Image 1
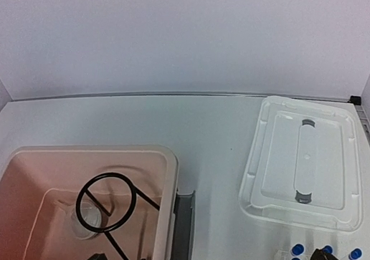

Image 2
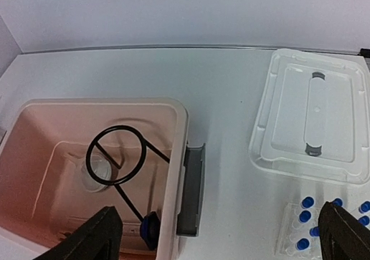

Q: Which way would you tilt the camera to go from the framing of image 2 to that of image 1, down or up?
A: up
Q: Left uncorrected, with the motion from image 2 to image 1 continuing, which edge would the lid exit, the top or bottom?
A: bottom
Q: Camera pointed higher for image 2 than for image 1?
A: no
